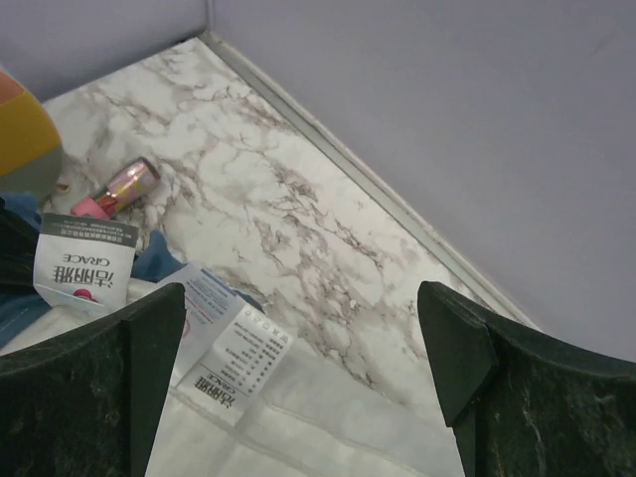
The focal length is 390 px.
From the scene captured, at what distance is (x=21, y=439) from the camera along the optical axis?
6.5 cm

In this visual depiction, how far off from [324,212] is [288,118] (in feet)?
0.66

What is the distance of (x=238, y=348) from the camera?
23.1cm

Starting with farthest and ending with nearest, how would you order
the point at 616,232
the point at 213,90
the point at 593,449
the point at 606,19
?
1. the point at 213,90
2. the point at 616,232
3. the point at 606,19
4. the point at 593,449

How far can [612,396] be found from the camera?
5.3cm

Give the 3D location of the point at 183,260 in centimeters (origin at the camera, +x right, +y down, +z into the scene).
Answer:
(-18.8, 2.8, 53.9)

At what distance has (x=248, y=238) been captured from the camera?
0.57m

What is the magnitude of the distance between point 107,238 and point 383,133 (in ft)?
1.47

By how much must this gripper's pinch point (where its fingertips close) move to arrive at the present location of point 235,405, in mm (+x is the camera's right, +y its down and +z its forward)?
(-40, 73, 64)

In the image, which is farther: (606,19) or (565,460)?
(606,19)

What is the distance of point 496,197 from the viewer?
48.7cm

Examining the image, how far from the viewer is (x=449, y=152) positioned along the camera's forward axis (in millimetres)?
504

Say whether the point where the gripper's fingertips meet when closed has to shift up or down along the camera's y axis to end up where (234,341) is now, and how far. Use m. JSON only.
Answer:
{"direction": "down", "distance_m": 0.042}

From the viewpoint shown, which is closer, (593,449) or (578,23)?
(593,449)

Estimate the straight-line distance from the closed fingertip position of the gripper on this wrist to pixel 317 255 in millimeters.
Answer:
415

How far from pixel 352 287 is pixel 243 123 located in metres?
0.34

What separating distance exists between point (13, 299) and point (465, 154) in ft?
1.53

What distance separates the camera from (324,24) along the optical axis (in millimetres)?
546

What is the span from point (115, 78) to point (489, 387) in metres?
0.79

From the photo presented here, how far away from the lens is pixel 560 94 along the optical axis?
36.1cm

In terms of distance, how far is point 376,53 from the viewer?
505 millimetres

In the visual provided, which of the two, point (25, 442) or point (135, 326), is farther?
point (135, 326)

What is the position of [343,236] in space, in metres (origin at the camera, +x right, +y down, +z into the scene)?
(0.035, -0.006, 0.584)

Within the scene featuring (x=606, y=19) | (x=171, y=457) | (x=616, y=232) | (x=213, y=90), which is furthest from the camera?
(x=213, y=90)

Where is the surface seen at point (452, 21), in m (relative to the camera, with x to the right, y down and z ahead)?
(0.137, -0.227, 0.401)

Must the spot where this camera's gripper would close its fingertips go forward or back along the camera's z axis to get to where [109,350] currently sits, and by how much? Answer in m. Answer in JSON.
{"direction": "back", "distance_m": 0.057}

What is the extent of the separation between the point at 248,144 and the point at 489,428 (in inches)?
24.14
